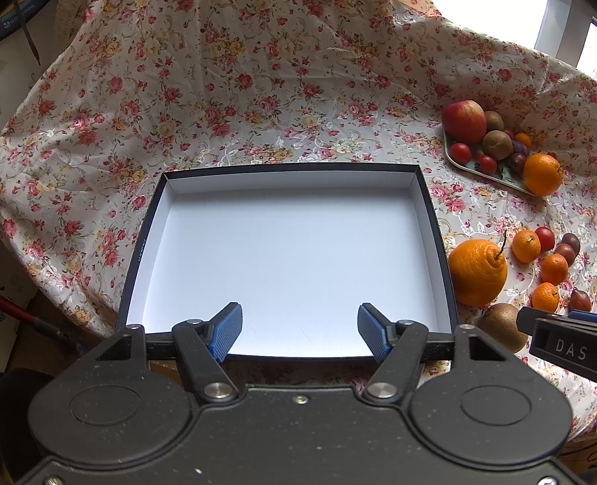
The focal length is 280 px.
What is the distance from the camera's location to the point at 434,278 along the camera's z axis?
25.6 cm

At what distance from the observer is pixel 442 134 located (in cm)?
39.3

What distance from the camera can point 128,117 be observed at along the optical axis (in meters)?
0.330

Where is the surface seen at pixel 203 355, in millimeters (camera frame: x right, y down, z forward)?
(-29, 33, 74)

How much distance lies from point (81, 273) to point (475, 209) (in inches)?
21.96

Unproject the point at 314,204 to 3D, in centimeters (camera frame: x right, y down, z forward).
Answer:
(1.5, -4.6, 32.4)

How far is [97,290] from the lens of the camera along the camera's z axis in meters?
0.295

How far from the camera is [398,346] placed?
8.1 centimetres

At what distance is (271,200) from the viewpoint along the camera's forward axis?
0.330 meters

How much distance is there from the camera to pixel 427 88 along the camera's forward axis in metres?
0.392

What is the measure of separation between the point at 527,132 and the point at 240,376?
586 mm

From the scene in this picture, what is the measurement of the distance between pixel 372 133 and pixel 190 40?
0.319 metres

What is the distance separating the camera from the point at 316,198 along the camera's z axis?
327 mm

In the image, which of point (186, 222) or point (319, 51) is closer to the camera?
point (186, 222)

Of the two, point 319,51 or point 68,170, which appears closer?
point 68,170

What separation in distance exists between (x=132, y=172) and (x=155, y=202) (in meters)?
0.127

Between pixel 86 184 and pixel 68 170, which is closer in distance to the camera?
pixel 68 170

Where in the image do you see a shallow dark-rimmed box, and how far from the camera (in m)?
[431,224], 0.266 m
